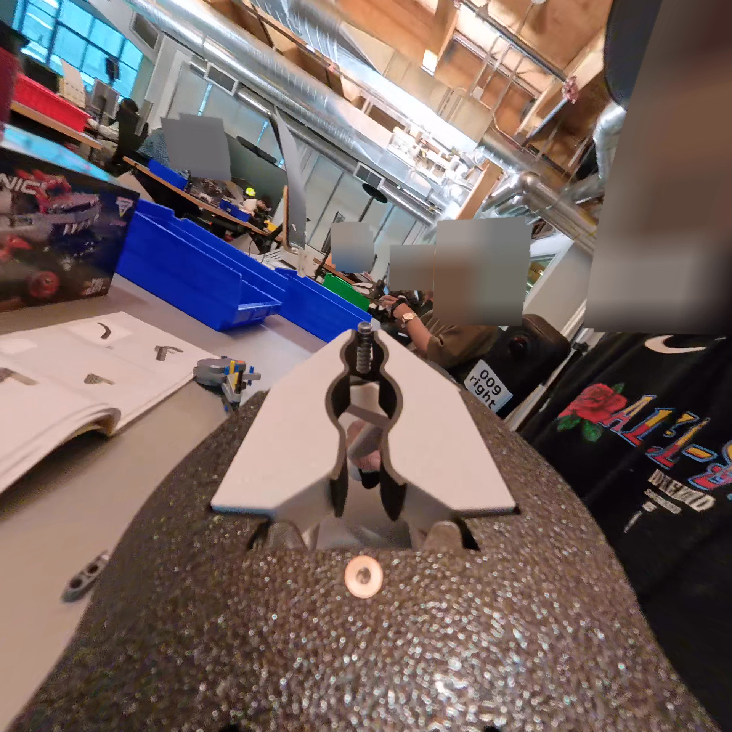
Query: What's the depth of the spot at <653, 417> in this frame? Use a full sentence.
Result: Measured from the camera, the spot at <653, 417> is 0.8 feet away.
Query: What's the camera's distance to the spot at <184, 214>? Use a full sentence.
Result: The spot at <184, 214> has a depth from the camera of 10.1 feet.
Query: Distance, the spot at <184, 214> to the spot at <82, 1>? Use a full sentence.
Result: The spot at <184, 214> and the spot at <82, 1> sit about 16.3 feet from each other.
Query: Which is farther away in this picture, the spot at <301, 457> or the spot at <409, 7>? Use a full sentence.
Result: Measured from the camera, the farther of the spot at <301, 457> and the spot at <409, 7> is the spot at <409, 7>.
